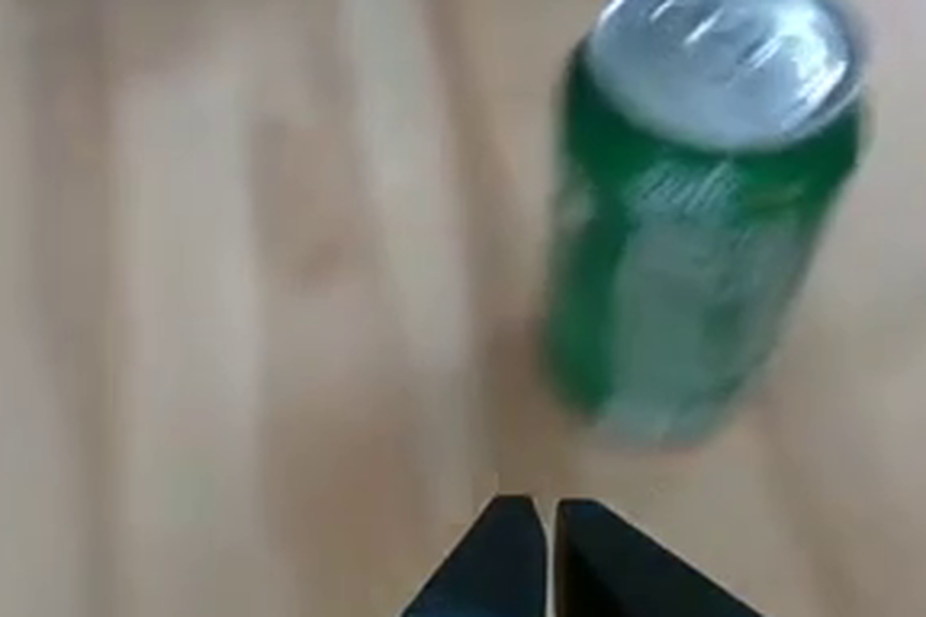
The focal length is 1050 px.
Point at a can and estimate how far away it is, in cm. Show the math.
Pixel: (712, 98)
Edges: (557, 189), (830, 208)
Apparent size = √((830 - 557)² + (208 - 189)²) = 274 px
Actual size ≈ 5.7 cm
Depth = focal length × actual size / apparent size = 1050 × 5.7 / 274 = 21.8 cm
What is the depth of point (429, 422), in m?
0.304
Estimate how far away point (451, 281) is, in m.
0.329
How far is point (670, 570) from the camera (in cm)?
8.7
